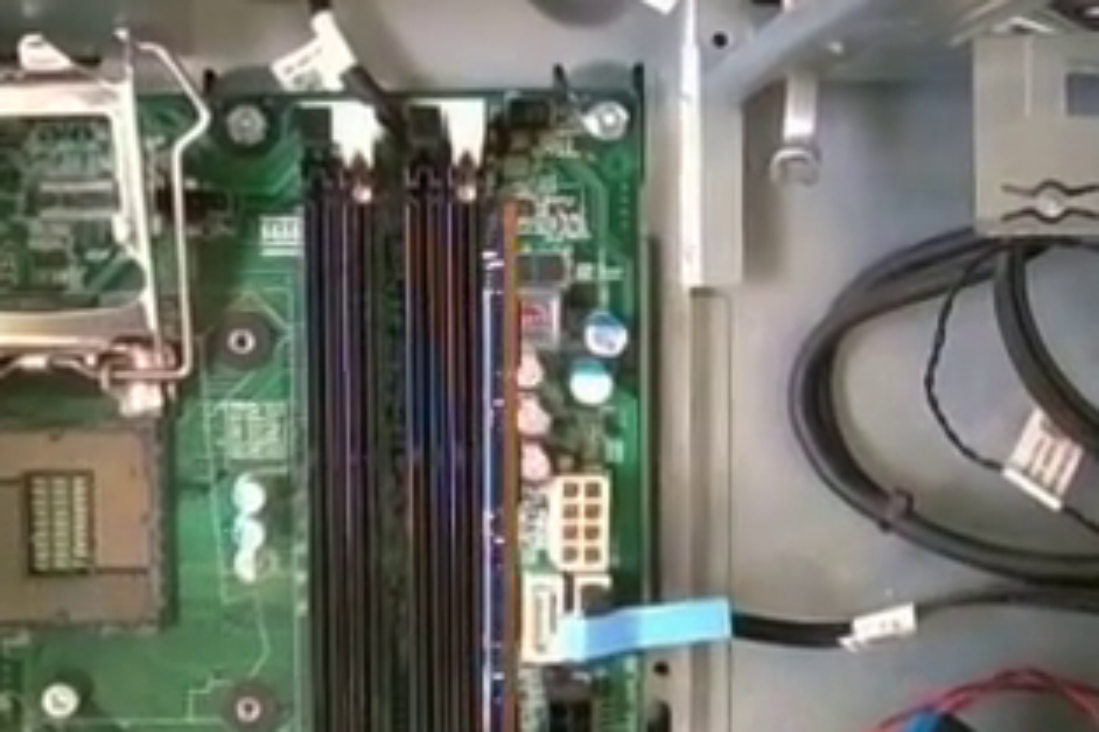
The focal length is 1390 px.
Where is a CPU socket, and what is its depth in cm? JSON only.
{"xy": [40, 520], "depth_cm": 28.1}
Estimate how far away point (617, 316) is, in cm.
27.9
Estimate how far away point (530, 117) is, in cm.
27.6
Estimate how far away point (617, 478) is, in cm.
27.9
